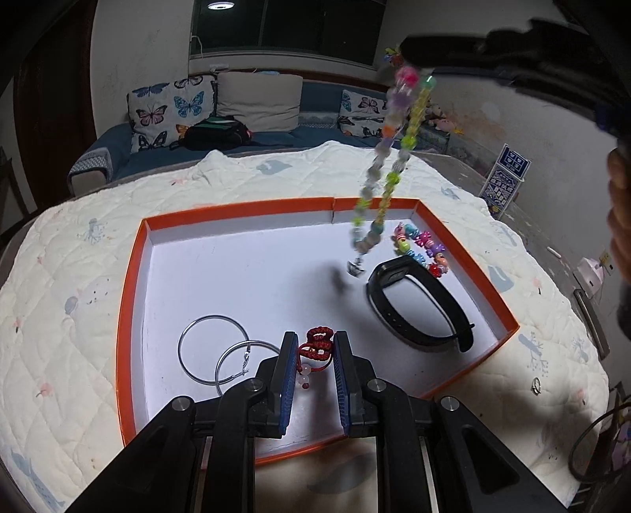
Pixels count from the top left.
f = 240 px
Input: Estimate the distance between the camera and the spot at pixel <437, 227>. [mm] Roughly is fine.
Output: I'd estimate 249 millimeters.
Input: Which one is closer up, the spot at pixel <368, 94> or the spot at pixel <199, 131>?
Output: I'd say the spot at pixel <199, 131>.
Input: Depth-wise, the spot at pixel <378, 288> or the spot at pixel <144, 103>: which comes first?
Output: The spot at pixel <378, 288> is nearer.
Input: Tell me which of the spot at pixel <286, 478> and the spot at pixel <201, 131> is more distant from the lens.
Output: the spot at pixel <201, 131>
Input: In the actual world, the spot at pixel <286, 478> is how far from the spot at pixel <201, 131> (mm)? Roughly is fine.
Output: Somewhere around 1478 millimeters.
